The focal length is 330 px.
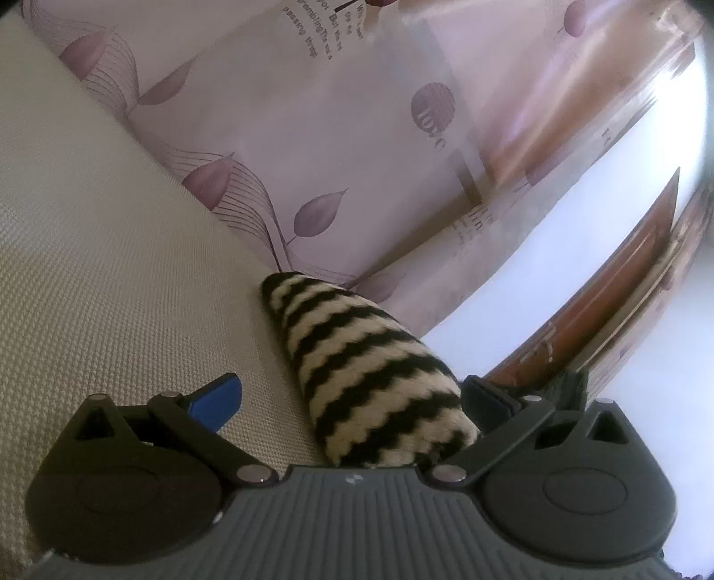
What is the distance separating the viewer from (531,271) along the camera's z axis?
78.9cm

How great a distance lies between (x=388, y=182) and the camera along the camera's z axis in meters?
0.466

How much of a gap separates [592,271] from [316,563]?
3.961ft

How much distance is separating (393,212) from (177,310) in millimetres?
372

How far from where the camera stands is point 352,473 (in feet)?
0.202

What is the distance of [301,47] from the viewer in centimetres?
28.7

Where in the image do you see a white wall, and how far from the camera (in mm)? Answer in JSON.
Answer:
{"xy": [558, 277], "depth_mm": 861}

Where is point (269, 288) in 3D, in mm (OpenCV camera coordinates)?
(-99, -13, 370)

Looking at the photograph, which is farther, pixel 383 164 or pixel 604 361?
pixel 604 361

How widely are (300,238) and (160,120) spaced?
265mm

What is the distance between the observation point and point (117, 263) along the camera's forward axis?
0.181 m

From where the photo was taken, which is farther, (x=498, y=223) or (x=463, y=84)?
(x=498, y=223)

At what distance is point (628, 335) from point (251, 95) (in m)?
1.714

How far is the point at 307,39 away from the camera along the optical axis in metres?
0.282

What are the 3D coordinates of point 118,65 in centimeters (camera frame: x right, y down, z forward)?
(-27.0, -26.6, 22.7)

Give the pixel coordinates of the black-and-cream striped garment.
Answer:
(371, 375)

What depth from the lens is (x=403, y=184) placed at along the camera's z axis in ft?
1.566

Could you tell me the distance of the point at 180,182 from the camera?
0.352 metres

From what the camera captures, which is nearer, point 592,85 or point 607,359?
point 592,85

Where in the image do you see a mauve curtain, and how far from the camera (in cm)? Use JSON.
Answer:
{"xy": [313, 134], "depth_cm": 38.1}
